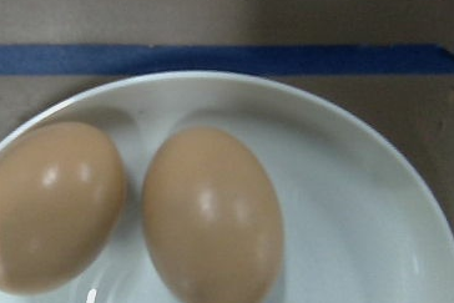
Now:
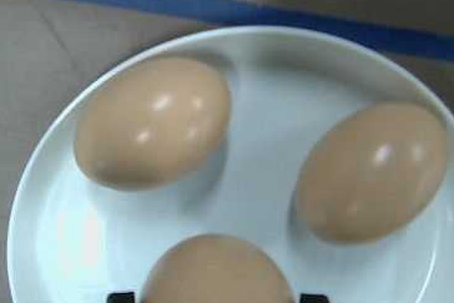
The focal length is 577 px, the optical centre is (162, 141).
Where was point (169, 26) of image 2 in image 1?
[55, 87]
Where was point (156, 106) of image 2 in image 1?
[37, 188]
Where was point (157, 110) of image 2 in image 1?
[39, 192]
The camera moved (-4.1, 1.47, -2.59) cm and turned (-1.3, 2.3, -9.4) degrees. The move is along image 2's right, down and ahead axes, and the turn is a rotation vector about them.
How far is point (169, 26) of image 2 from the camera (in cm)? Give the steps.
In image 1: (55, 87)
Lens distortion: small
Corrected for the turn = (55, 87) rotated by (1.3, -2.3, 9.4) degrees = (42, 54)
Disparity in x = 42 − 169 = -127 px
Pixels from centre = 42 − 162 = -120 px
Depth = (focal length × move right − pixels from centre × move ahead) / disparity = (577 × (-4.1) − (-120) × (-2.59)) / (-127) = (-2365.7 − 310.8) / (-127) = -2676.5 / (-127) = 21.1 cm
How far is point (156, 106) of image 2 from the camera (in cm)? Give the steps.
In image 1: (37, 188)
Lens distortion: small
Corrected for the turn = (37, 188) rotated by (1.3, -2.3, 9.4) degrees = (8, 152)
Disparity in x = 8 − 156 = -148 px
Pixels from centre = 8 − 162 = -154 px
Depth = (focal length × move right − pixels from centre × move ahead) / disparity = (577 × (-4.1) − (-154) × (-2.59)) / (-148) = (-2365.7 − 398.86) / (-148) = -2764.56 / (-148) = 18.7 cm
